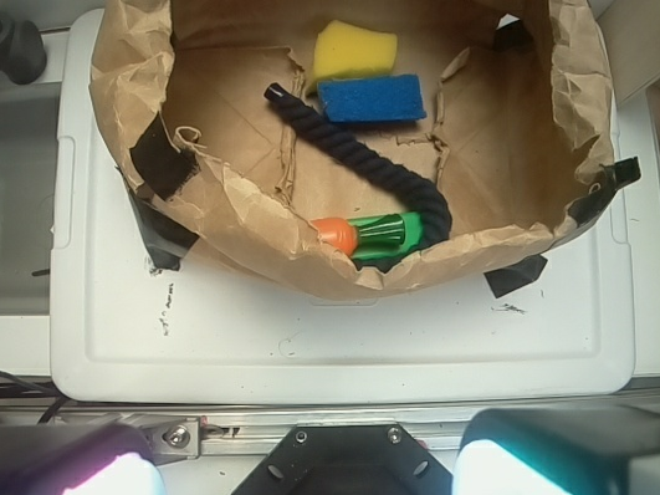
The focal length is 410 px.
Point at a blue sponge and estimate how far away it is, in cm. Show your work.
Position in the image: (373, 100)
Edge pixels: (321, 101), (422, 98)
Apparent size = sqrt((422 - 321)**2 + (101 - 98)**2) = 101 px
Physical size ~ 6.8 cm
Distance = focal length * physical size / apparent size = 410 * 6.8 / 101 = 27.6 cm
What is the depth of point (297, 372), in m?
0.28
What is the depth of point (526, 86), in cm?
27.1
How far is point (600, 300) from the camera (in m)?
0.28
